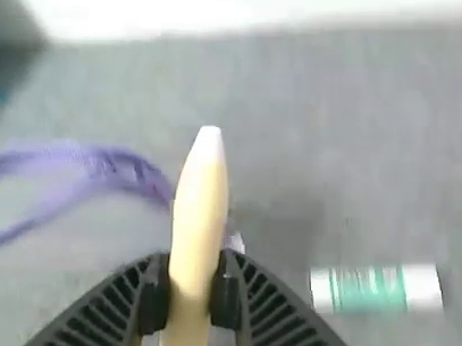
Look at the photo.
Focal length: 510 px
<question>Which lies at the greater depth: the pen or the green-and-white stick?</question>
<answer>green-and-white stick</answer>
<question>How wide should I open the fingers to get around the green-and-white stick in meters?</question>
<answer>0.031</answer>
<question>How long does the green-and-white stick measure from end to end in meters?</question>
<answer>0.083</answer>
